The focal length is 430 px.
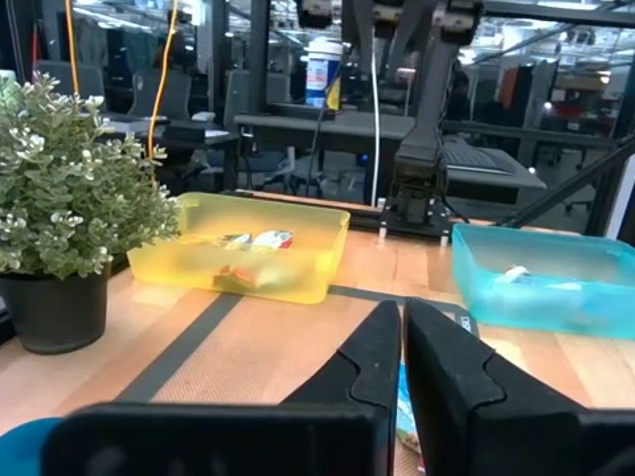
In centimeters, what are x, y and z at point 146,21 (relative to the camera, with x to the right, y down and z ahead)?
(-119.5, -151.8, 309.7)

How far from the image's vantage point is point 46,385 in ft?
1.130

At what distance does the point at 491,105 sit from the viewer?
9.699ft

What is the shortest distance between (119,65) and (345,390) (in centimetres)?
356.1

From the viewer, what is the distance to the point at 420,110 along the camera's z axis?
69.2cm

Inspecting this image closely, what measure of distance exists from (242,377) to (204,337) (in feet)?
0.244

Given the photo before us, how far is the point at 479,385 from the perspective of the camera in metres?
0.061

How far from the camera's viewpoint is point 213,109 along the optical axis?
3.284 metres

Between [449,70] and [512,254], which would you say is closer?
[512,254]

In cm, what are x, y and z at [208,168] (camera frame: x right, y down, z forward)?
(-49.2, -31.6, 199.9)

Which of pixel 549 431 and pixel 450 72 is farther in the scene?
pixel 450 72

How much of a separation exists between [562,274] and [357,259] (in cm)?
29.8

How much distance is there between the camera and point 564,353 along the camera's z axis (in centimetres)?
42.2

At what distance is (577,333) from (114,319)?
0.499 metres

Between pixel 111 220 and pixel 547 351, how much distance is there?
425 mm

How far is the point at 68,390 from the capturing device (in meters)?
0.341

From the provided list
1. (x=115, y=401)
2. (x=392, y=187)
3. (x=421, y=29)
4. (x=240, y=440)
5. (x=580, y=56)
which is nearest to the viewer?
(x=240, y=440)

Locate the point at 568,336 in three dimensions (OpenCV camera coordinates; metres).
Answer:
(0.282, 0.111, 0.457)

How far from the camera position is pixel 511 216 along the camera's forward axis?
76.1cm

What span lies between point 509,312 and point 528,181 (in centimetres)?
65.0

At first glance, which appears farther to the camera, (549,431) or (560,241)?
(560,241)

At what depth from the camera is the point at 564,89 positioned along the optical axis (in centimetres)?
288.5

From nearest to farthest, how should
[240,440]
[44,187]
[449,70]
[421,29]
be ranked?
[240,440] < [44,187] < [421,29] < [449,70]
